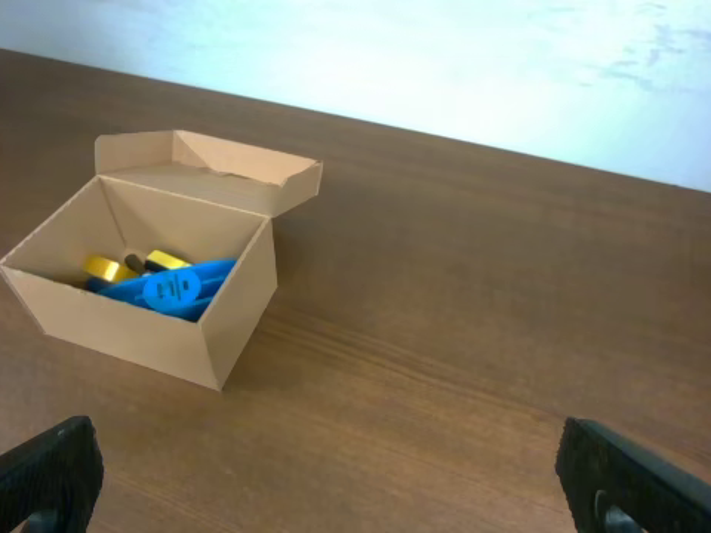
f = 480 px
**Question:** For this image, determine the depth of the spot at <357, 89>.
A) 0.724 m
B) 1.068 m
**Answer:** A)

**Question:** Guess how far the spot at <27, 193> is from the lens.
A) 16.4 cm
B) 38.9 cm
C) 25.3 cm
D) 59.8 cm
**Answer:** D)

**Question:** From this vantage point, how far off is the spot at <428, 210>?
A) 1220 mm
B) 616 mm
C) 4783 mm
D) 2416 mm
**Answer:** B)

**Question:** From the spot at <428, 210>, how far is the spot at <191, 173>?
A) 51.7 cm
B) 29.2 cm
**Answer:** B)

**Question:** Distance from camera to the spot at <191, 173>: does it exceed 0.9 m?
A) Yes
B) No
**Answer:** B)

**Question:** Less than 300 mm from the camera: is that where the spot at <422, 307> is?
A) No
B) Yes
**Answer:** A)

